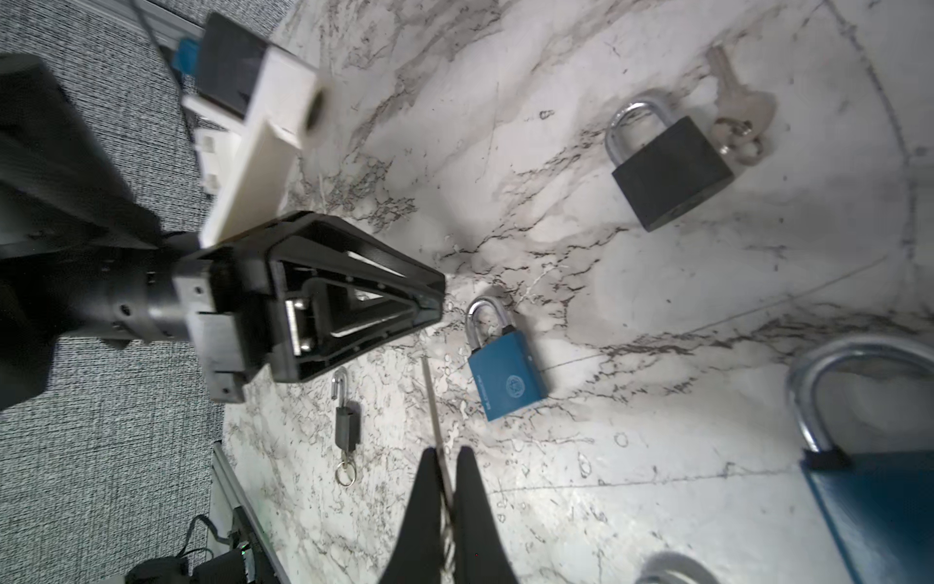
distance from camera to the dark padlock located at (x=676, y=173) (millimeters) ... 122
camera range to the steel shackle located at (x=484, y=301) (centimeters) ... 18.7
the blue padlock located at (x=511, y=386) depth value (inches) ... 6.5
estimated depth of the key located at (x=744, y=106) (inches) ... 4.6
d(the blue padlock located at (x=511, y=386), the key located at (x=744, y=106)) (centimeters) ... 14.1
